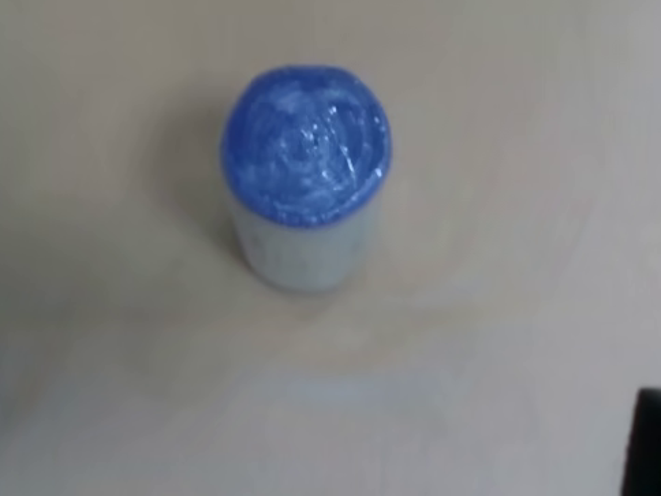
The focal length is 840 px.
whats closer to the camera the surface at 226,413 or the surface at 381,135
the surface at 381,135
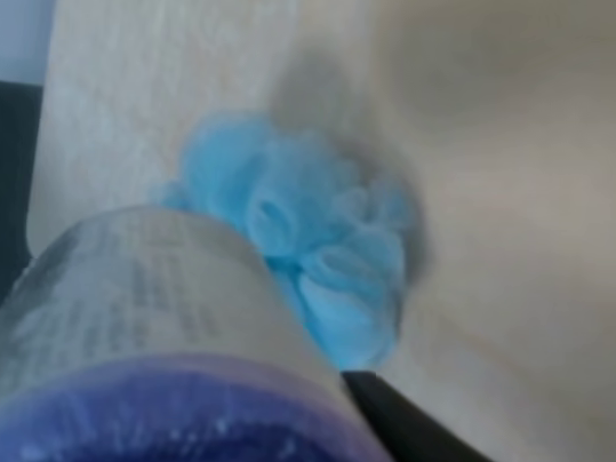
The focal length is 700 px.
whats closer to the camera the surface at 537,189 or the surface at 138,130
the surface at 537,189
